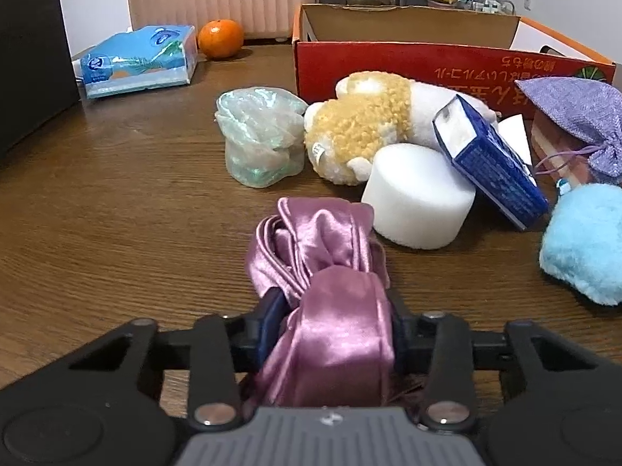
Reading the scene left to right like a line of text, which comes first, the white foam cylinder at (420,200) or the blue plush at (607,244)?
The white foam cylinder
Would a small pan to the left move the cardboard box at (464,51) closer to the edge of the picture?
Yes
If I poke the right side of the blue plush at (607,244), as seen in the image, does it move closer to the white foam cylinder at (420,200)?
Yes
